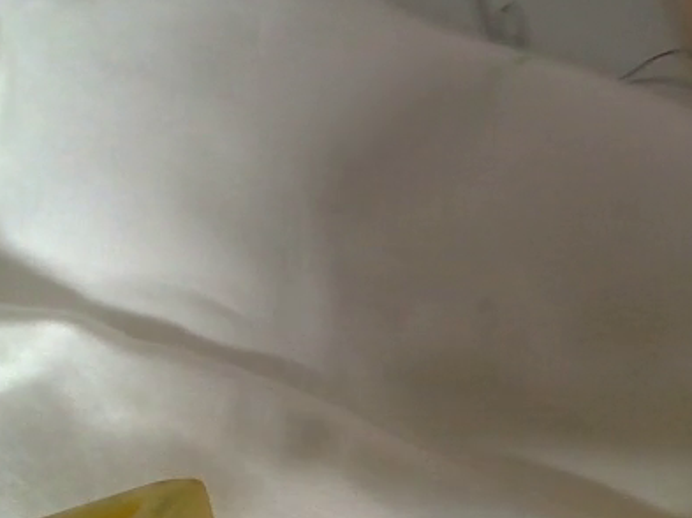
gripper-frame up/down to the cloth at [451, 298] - up by 0.8 inches
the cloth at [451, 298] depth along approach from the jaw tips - 0.9 inches
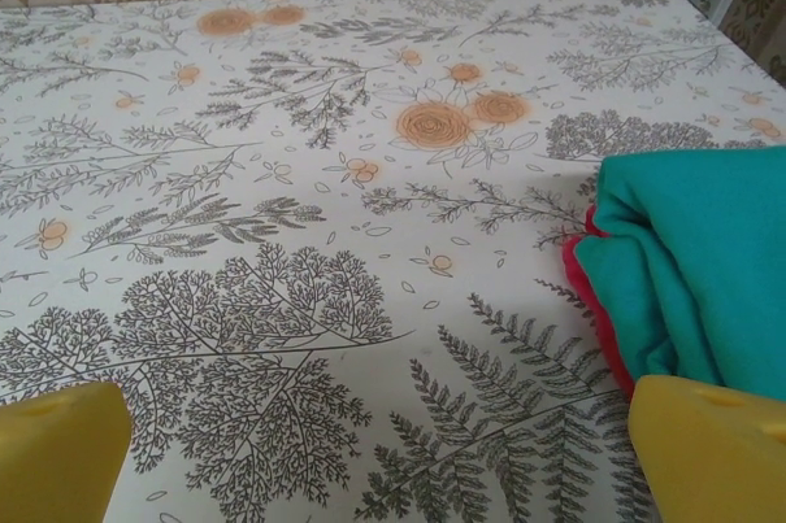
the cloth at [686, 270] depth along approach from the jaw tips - 1.9 inches
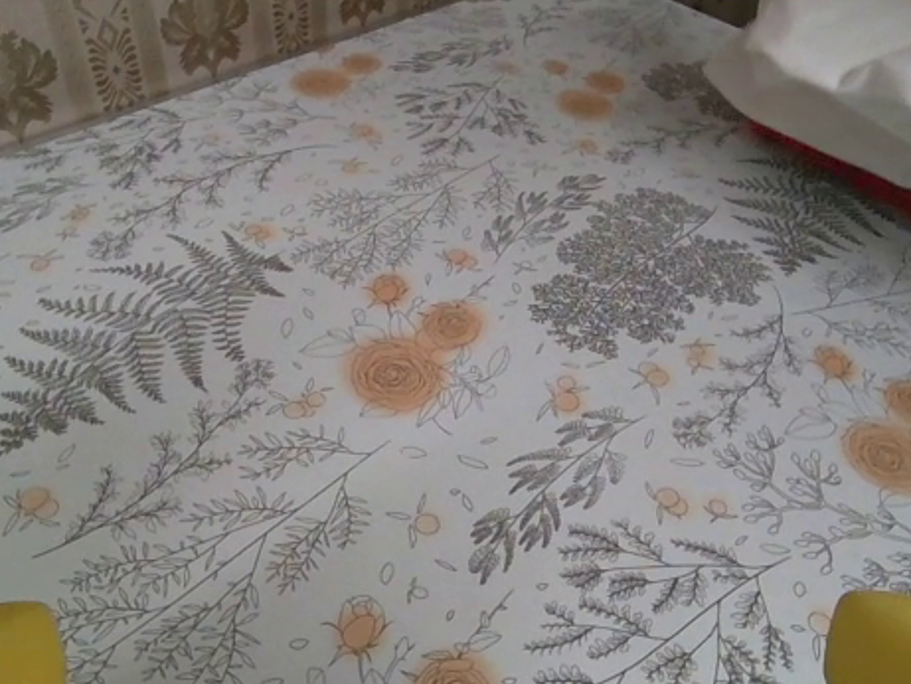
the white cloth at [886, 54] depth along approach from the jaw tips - 12.4 inches
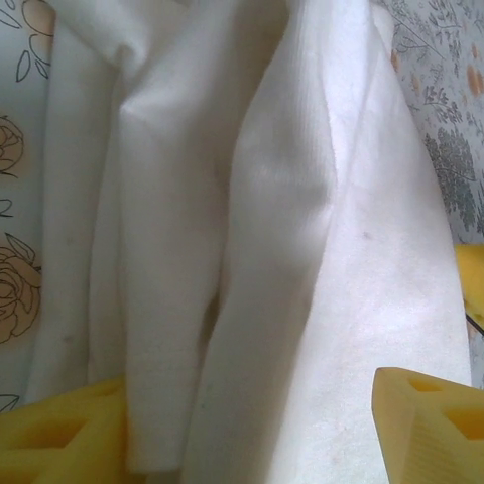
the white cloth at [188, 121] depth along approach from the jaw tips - 1.2 inches
